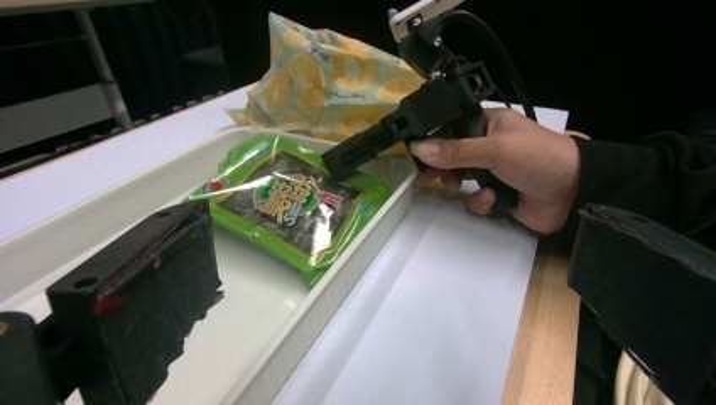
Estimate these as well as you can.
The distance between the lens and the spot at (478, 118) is 10.9 in.
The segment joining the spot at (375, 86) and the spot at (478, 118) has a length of 4.4 in.
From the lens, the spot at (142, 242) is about 2.8 in away.
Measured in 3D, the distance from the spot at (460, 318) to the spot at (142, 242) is 7.7 in.
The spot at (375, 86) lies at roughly 13.6 in from the camera.
